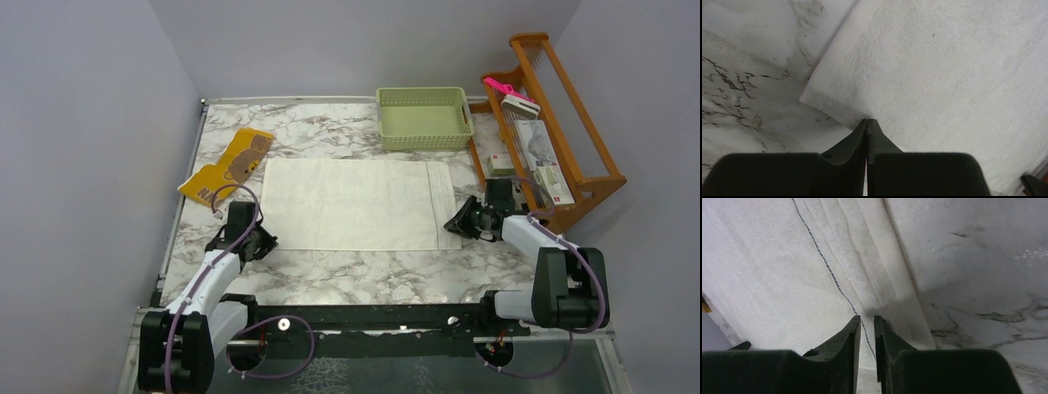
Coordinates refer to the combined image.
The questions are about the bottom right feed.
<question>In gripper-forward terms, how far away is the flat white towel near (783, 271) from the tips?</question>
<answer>70mm in the pointing direction.</answer>
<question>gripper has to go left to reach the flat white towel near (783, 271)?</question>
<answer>Yes</answer>
